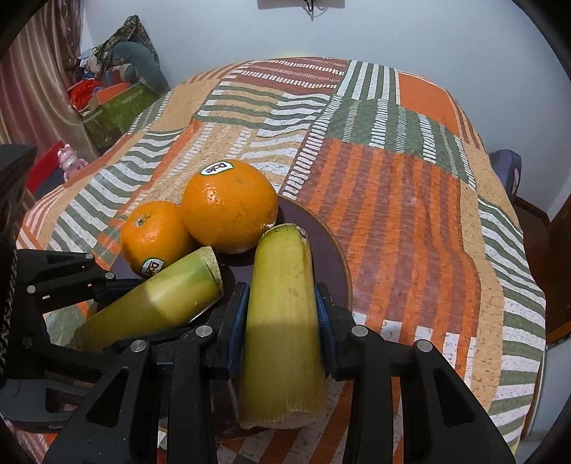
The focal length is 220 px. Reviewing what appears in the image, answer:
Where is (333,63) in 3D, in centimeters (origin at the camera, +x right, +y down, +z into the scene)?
(11.0, -35.1, 33.6)

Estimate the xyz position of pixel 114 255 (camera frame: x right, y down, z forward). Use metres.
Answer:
(-0.167, 0.018, 0.177)

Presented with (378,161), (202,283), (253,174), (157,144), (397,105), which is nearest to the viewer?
(202,283)

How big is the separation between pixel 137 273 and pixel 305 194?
15.6cm

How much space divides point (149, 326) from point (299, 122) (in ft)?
0.859

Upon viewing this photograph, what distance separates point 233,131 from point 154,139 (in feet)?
0.531

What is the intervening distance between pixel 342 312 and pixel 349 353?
0.023 metres

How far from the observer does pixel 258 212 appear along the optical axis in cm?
13.6

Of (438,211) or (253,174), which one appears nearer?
(253,174)

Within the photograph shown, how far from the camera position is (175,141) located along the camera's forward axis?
283 mm

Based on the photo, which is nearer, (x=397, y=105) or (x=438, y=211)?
(x=438, y=211)

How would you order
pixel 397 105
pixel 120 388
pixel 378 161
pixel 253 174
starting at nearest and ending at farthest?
pixel 120 388 < pixel 253 174 < pixel 378 161 < pixel 397 105

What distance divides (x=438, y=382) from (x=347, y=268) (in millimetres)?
85

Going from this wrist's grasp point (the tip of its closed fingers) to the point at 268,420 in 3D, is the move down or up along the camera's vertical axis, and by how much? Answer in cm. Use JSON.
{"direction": "down", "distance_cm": 2.6}

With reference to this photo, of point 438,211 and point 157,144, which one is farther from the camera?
point 157,144

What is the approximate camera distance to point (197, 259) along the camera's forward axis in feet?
0.416

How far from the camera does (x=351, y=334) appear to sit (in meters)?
0.074

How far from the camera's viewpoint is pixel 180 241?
142 mm

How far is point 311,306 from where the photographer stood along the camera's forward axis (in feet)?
0.309

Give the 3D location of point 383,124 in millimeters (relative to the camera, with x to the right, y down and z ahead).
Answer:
(130, -140, 227)

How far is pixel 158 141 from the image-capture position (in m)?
0.306

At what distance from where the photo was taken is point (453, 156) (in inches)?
7.95

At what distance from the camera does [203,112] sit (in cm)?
29.6

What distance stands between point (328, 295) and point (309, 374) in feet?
0.138

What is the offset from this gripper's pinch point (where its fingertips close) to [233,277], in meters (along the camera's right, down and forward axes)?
(-0.033, -0.008, 0.023)

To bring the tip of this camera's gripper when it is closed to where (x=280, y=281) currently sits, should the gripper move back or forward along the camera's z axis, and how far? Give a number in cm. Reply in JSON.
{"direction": "back", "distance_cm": 2.7}

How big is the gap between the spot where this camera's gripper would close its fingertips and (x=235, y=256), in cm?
5.2
